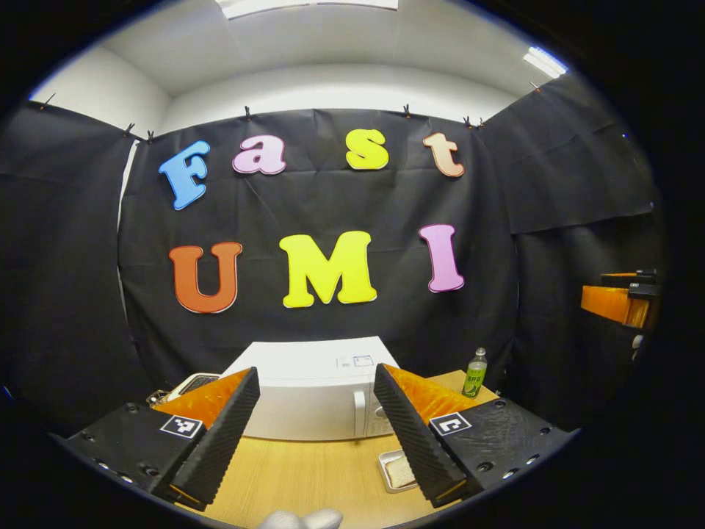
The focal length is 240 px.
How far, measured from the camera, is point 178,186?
2.297 feet

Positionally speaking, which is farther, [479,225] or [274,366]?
[479,225]

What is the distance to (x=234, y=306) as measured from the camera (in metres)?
0.734

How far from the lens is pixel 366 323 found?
32.46 inches

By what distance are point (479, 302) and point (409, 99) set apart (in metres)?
1.195

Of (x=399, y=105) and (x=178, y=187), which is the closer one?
(x=178, y=187)

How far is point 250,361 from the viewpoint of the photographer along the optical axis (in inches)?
18.58

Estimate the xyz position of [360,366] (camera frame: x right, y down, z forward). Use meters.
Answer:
(0.022, 0.242, 0.452)

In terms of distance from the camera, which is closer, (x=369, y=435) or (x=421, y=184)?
(x=369, y=435)

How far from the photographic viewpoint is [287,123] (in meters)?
0.816

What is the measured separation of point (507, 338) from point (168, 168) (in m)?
1.697

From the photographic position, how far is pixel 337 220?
838 millimetres

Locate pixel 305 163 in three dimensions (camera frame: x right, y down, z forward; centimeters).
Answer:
(-17.3, -45.1, 82.9)

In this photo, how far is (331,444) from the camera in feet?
1.307

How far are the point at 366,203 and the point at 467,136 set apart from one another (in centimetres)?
72.4

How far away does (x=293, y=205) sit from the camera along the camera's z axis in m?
0.811

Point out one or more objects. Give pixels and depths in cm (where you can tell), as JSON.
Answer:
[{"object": "wooden table", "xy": [308, 477]}, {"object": "white microwave oven", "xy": [311, 397], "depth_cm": 37.7}, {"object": "small white tray", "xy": [397, 470]}, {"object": "green bottle", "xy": [475, 372], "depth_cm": 51.3}]

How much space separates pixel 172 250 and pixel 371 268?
758mm
